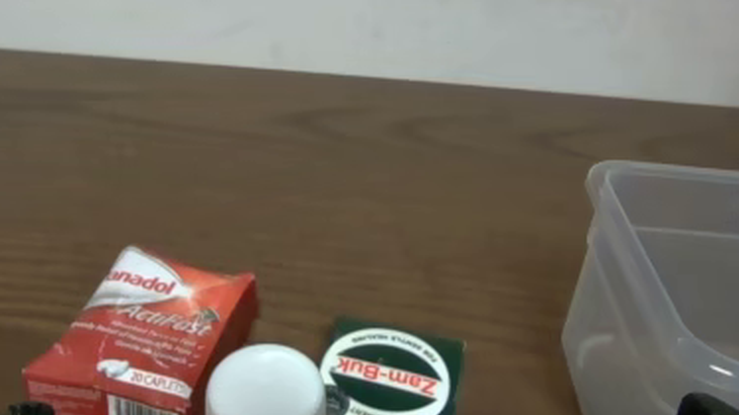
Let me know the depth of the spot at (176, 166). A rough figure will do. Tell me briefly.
Looks like 45cm.
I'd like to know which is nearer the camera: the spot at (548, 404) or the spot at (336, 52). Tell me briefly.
The spot at (548, 404) is closest.
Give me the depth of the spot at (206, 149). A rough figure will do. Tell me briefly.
Around 48cm.
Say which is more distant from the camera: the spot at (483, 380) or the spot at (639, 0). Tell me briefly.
I think the spot at (639, 0).
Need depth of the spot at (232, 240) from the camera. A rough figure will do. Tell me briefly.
39cm or so.
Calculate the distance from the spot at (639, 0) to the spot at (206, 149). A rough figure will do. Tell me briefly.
They're about 40cm apart.
